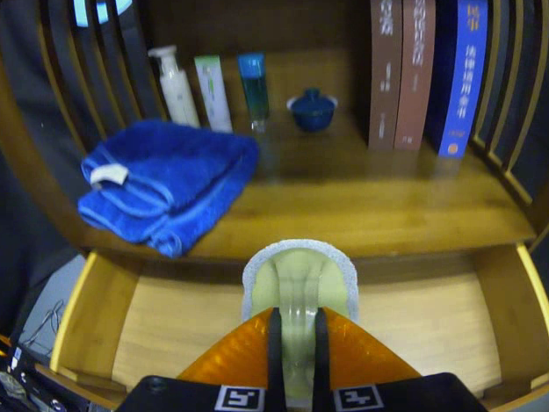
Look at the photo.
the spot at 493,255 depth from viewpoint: 266 millimetres.
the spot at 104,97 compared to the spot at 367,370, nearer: The spot at 367,370.
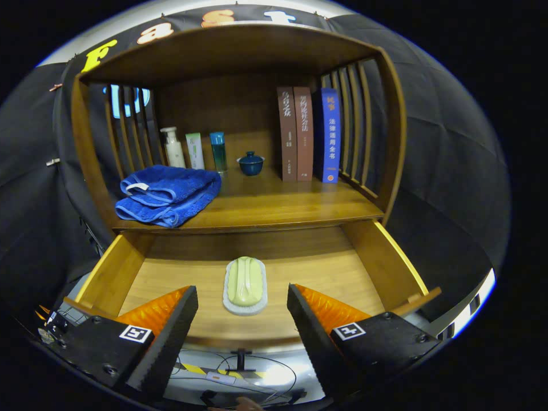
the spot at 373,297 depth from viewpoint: 268 millimetres.
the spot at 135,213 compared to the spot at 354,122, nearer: The spot at 135,213.
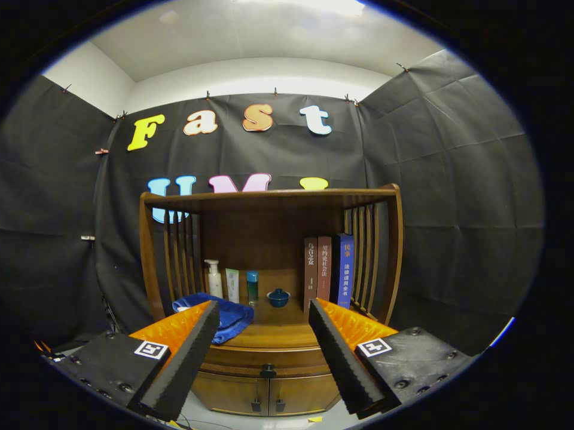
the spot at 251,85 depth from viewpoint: 1193 millimetres.
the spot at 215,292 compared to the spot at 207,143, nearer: The spot at 215,292.
